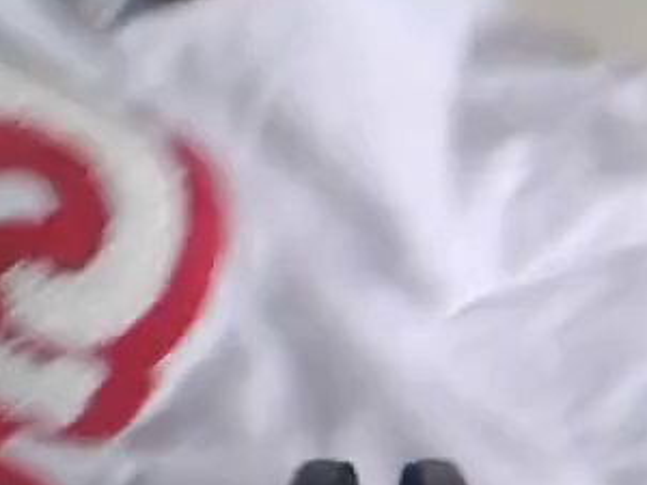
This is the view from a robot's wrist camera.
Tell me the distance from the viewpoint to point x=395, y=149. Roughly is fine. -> Approximately 292 millimetres
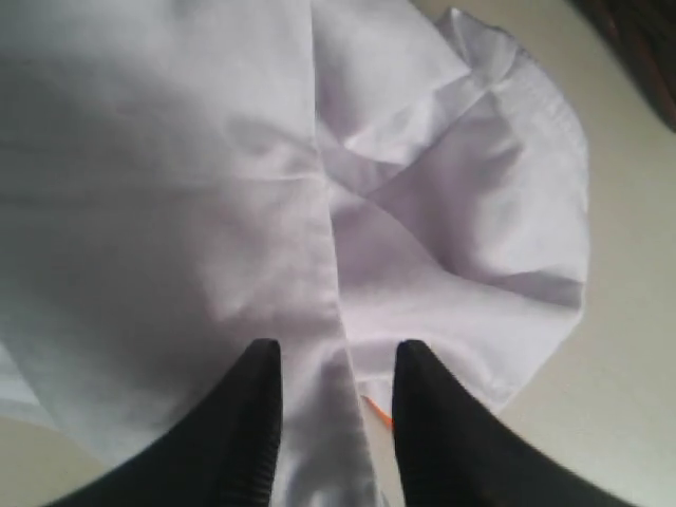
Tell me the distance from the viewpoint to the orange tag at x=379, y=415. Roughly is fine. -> Approximately 206 millimetres
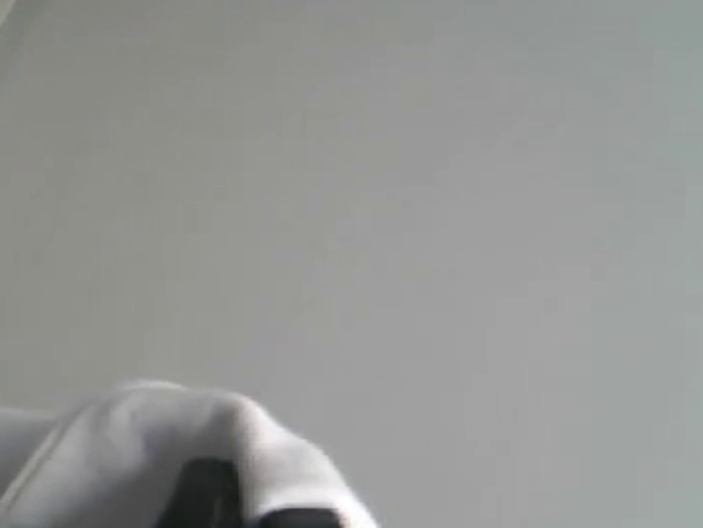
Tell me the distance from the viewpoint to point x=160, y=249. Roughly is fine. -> Approximately 643 millimetres
